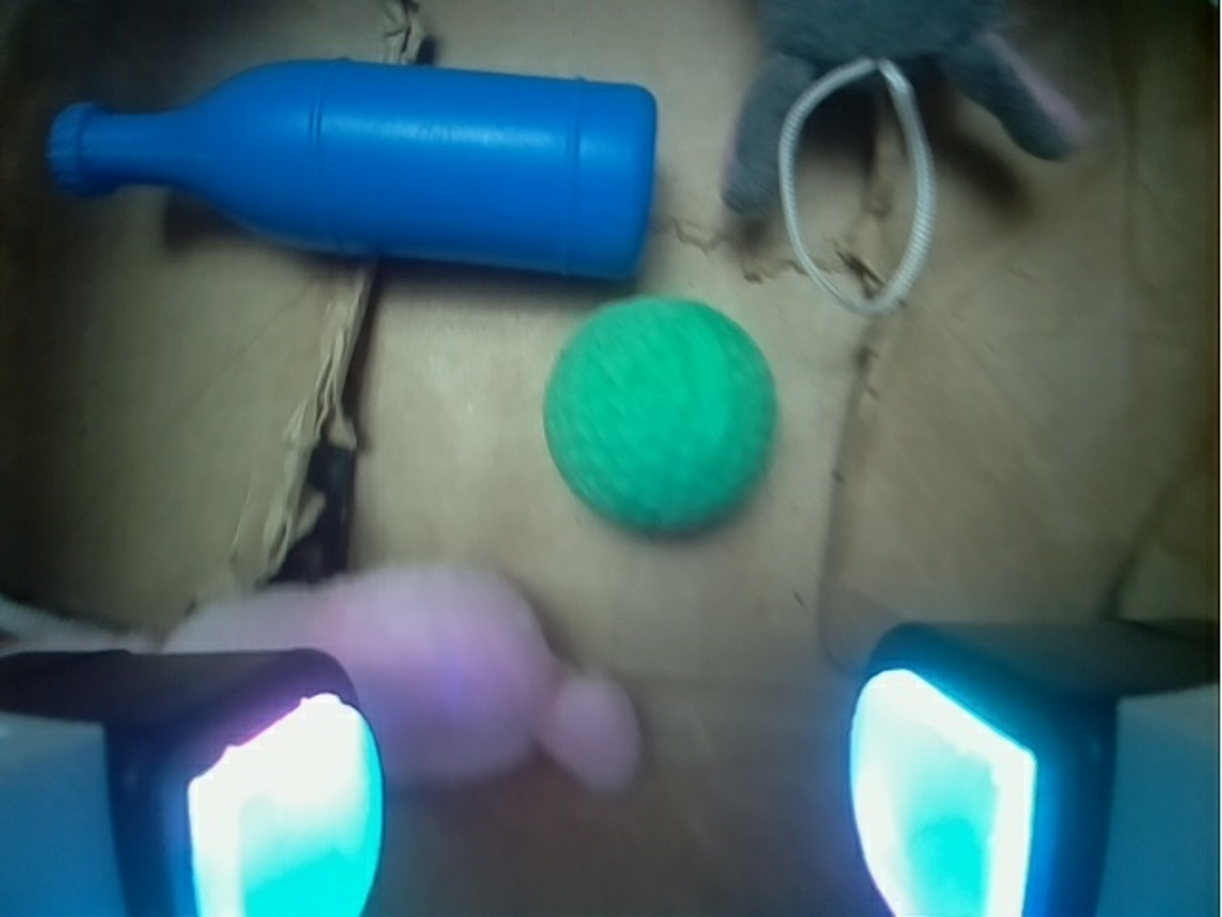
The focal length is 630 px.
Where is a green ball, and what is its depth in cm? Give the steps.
Location: (659, 411)
Opposite edges: (543, 415), (776, 415)
Apparent span = 776 − 543 = 233 px
Physical span ≈ 4.1 cm
Distance = focal length × physical span ÷ apparent span = 630 × 4.1 ÷ 233 = 11.1 cm
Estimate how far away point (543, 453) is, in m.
0.134
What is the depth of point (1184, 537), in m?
0.125
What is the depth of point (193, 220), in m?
0.139
